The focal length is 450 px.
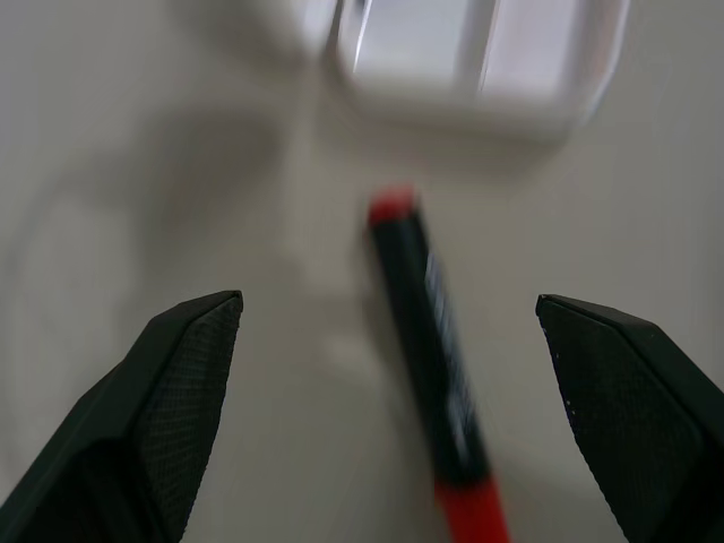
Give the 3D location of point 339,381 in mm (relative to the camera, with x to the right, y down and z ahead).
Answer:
(-7, 36, 146)

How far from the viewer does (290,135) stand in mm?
160

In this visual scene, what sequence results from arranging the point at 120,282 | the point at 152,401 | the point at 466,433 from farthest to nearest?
the point at 120,282 → the point at 466,433 → the point at 152,401

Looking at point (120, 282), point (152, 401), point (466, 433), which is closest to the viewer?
point (152, 401)

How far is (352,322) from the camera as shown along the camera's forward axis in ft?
0.485

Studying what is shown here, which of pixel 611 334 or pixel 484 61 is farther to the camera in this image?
pixel 484 61

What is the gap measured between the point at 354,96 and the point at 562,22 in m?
0.071

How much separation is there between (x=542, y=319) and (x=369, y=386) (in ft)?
0.211

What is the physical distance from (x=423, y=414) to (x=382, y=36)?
0.129 meters

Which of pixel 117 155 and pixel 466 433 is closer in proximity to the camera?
pixel 466 433

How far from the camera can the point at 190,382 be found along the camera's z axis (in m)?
0.074

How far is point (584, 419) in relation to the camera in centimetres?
8.4

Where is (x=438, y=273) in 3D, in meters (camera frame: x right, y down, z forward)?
(0.024, 0.000, 0.143)

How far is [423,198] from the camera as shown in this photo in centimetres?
14.7

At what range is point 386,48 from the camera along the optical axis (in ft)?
0.511

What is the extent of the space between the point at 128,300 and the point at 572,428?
0.498ft

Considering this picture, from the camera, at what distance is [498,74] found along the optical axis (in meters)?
0.145

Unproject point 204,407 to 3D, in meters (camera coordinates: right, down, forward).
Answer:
(-0.028, 0.024, 0.080)

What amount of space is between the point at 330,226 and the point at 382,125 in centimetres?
3.9

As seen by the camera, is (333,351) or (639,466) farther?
(333,351)

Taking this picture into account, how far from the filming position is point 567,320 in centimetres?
8.9

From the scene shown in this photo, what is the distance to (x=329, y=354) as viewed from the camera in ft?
0.485

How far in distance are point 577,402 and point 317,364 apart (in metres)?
0.083
